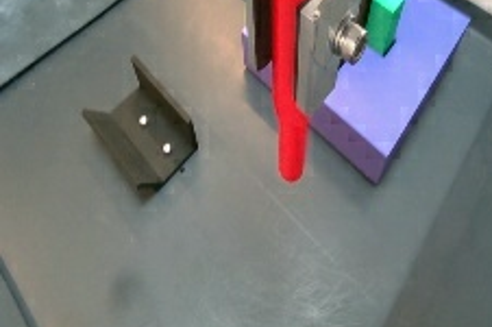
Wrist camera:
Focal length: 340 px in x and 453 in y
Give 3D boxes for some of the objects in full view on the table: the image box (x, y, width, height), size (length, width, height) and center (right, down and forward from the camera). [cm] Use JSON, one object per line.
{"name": "black metal bracket", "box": [83, 57, 115, 135], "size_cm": [12.1, 8.7, 4.5], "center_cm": [-13.3, -3.9, 44.4]}

